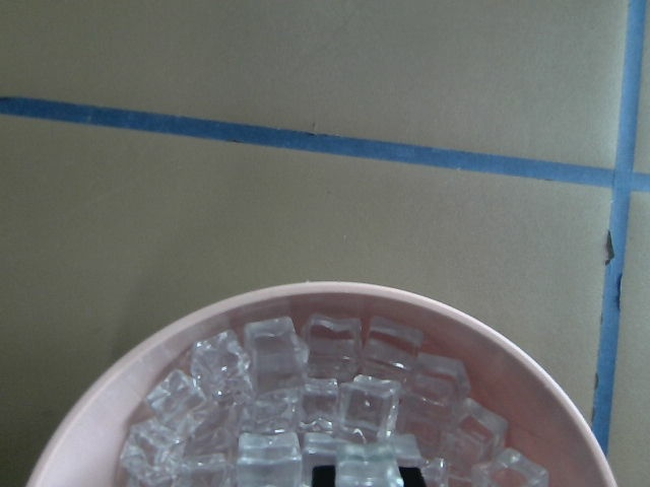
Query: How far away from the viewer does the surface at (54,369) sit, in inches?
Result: 9.6 in
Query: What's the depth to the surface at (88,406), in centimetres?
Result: 14.8 cm
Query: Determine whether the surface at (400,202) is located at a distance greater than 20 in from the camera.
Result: no
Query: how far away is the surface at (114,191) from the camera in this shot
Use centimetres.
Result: 24.9 cm
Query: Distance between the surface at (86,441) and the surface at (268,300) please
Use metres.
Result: 0.082 m
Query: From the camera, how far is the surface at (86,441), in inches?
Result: 6.4 in
